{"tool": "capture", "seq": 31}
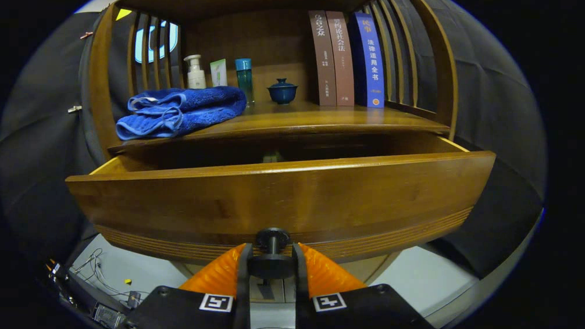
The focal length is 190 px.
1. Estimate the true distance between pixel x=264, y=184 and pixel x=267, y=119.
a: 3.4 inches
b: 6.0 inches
b
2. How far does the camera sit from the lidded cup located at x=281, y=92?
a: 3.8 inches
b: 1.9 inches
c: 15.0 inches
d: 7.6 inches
c
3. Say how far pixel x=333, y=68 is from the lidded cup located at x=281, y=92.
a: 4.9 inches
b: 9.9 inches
a
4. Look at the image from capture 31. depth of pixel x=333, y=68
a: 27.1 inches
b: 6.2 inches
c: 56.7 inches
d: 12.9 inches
d
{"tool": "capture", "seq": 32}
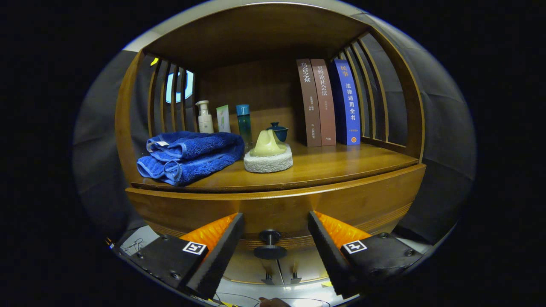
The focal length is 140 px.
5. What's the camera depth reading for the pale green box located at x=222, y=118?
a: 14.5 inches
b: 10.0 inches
a
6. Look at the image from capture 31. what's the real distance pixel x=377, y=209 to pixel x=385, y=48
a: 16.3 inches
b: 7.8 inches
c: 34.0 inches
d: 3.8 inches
a
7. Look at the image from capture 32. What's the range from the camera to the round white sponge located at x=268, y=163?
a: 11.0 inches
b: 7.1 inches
b
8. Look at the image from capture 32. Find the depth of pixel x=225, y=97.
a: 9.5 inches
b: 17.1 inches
b
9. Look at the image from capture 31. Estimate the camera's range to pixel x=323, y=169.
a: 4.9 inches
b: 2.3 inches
a
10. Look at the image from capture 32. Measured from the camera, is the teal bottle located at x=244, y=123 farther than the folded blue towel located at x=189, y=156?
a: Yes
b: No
a
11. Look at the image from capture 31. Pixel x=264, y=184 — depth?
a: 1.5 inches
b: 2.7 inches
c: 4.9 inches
c
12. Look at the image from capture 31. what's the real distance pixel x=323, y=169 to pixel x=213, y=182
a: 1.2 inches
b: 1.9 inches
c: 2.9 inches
c
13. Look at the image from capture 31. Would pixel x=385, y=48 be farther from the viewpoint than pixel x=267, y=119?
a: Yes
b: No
a
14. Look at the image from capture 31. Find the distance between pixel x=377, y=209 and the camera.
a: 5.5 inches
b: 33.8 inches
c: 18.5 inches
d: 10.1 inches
a
